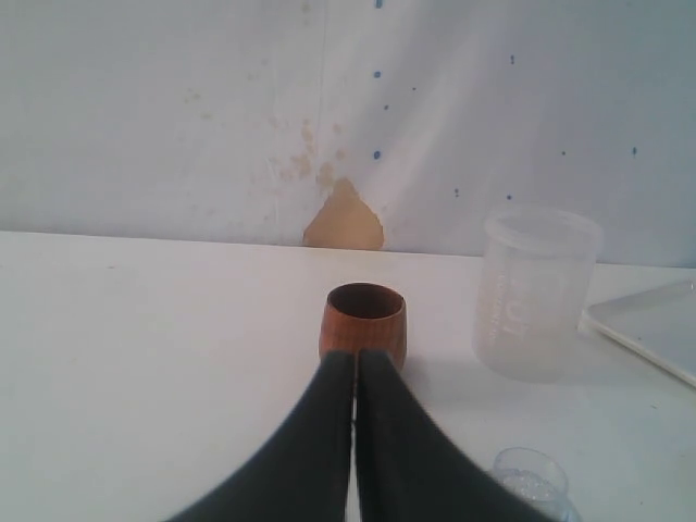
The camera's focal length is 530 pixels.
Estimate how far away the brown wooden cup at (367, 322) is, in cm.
44.2
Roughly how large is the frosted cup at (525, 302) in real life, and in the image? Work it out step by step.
Actual span ≈ 16.3 cm
Edge pixels: (507, 375), (549, 209)
Span in pixels = √((549 − 507)² + (375 − 209)²) = 171 px
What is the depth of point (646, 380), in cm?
50.3
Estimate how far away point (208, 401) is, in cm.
43.1
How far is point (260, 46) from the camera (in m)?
0.660
